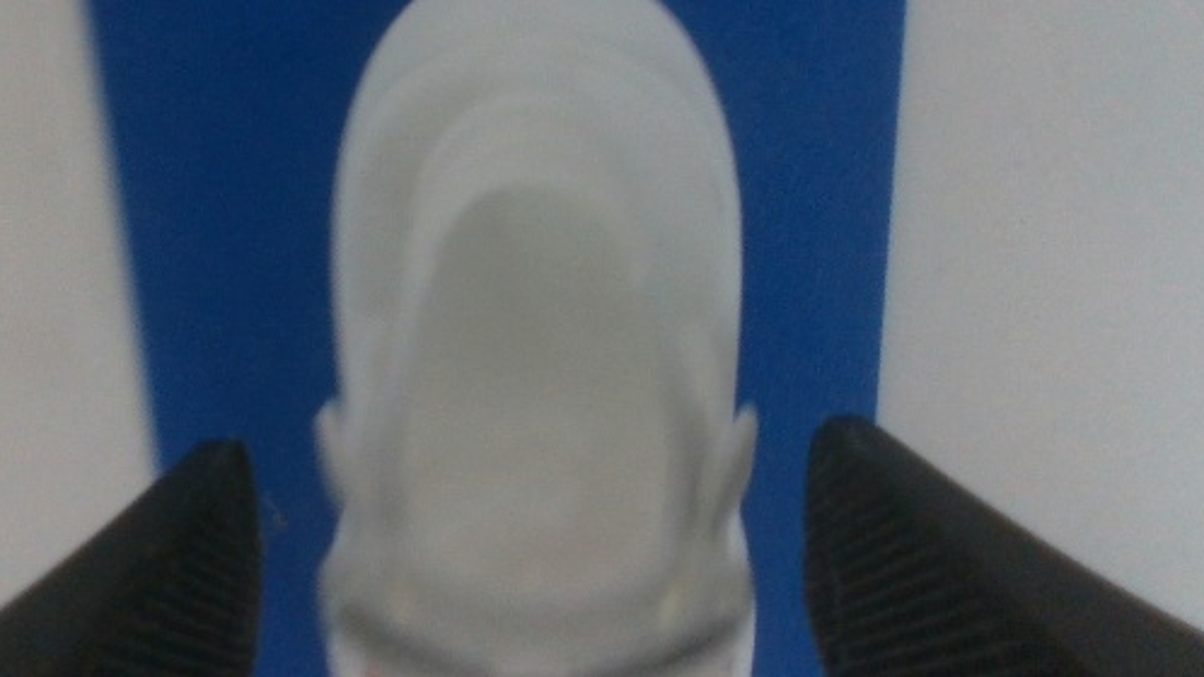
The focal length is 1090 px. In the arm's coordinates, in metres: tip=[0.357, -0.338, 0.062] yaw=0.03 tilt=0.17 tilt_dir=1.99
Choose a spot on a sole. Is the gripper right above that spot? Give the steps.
Sole: pixel (537, 351)
Going straight down, the gripper lands at: (547, 384)
Error right in the image ≈ -0.002 m
Error up in the image ≈ 0.005 m
Image right, in the arm's axes = (cos(yaw), sin(yaw)) = (cos(0.03), sin(0.03)) = (1.000, 0.030)
Image up, in the arm's axes = (-sin(yaw), cos(yaw)) = (-0.030, 1.000)
Move = error right × image right + error up × image up = -0.002 × (1.000, 0.030) + 0.005 × (-0.030, 1.000) = (-0.002, 0.005) m
New position = tip + move = (0.357, -0.338) + (-0.002, 0.005) = (0.355, -0.333) m
Distance to move = √((-0.002)² + 0.005²) = 0.005 m
Lined up (within 0.02 m)? 0.005 < 0.02, so yes
